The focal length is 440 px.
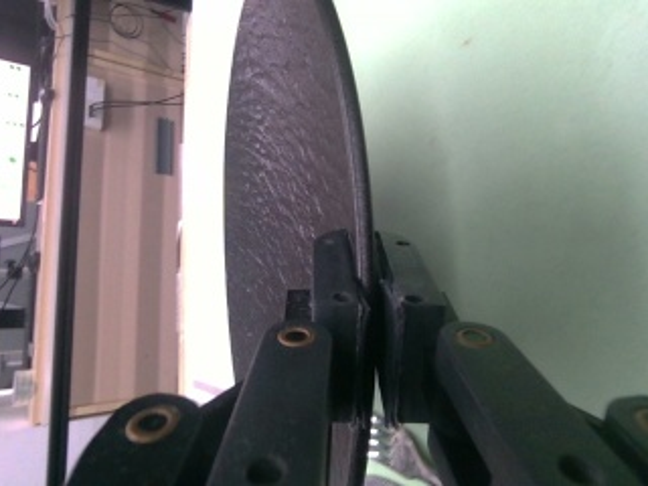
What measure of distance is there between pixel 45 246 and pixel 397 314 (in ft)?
4.965

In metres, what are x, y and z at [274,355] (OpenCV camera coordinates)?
(-0.008, 0.018, 0.069)

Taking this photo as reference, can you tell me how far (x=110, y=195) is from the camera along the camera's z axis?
147.1cm

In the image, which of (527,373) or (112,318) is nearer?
(527,373)

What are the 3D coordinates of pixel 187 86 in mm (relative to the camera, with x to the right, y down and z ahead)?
(-188, -216, 601)

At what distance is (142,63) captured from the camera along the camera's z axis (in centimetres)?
159.1

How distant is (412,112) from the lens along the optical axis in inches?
9.47

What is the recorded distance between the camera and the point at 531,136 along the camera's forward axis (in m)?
0.183

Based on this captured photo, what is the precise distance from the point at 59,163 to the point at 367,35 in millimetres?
1300

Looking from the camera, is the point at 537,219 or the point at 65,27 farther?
the point at 65,27

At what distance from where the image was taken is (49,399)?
108.2 cm

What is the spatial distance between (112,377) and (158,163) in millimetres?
752

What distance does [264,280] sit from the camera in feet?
0.678

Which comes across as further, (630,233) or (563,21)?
(563,21)

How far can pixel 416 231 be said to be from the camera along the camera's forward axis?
23.3cm

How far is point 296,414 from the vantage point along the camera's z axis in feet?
0.185

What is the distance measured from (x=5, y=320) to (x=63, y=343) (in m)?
0.788

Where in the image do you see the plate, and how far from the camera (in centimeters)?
[292,183], 17.7 centimeters
